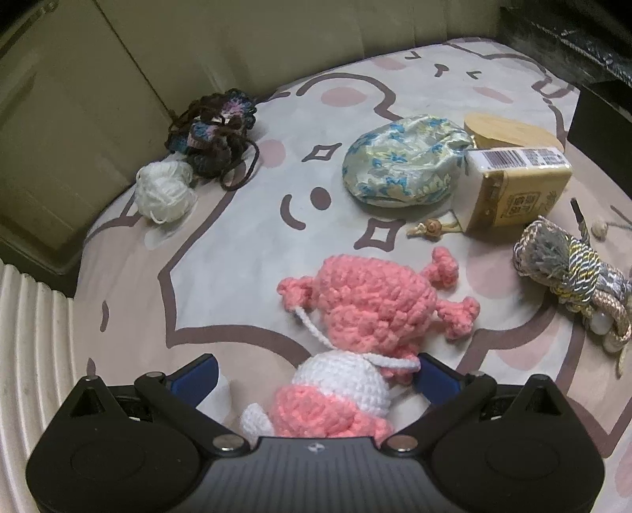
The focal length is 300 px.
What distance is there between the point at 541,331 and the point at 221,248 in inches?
8.94

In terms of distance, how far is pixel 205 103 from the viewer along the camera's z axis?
226 mm

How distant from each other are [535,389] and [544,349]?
84 millimetres

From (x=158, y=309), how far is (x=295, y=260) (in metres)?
0.118

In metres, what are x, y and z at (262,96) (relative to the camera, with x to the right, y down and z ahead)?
(-0.066, -0.232, 0.295)

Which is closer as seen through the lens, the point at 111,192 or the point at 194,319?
the point at 194,319

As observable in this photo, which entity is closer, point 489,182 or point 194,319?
point 489,182

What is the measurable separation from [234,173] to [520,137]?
0.252 metres

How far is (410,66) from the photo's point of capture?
0.904 feet

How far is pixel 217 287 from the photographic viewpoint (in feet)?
0.666

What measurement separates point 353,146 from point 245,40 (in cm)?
19.7

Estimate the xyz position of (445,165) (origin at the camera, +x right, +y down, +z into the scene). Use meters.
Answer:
(0.080, -0.078, 0.161)

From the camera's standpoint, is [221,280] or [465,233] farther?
[221,280]

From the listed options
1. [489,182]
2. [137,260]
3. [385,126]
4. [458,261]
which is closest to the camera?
[489,182]

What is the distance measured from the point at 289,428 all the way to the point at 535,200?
0.611 feet

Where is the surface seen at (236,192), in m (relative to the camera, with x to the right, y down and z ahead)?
(-0.069, -0.084, 0.239)

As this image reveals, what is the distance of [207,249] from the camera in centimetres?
22.0

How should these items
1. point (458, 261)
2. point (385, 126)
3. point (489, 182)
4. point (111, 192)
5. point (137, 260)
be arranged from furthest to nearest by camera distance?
point (111, 192) > point (137, 260) > point (385, 126) > point (458, 261) > point (489, 182)

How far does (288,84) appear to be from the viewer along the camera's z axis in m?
0.295

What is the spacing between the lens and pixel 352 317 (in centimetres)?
12.9

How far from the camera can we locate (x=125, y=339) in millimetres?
210

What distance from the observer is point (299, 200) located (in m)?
0.217

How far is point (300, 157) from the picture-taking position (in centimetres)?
23.9
